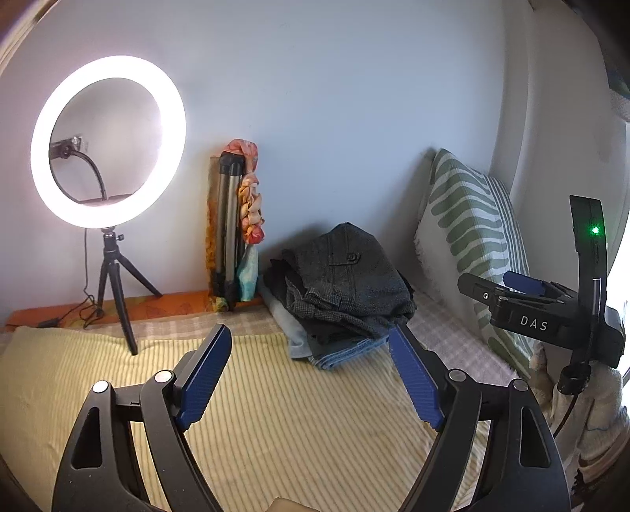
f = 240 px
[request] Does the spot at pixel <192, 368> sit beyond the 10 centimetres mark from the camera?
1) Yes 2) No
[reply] 2)
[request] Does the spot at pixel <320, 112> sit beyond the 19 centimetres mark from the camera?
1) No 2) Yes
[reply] 2)
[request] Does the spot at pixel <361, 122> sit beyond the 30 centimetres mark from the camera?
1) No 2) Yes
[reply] 2)
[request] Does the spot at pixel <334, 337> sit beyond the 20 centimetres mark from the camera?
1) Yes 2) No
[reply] 1)
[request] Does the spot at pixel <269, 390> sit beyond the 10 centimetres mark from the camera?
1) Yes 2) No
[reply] 1)
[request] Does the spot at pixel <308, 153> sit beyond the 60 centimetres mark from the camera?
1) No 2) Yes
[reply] 1)
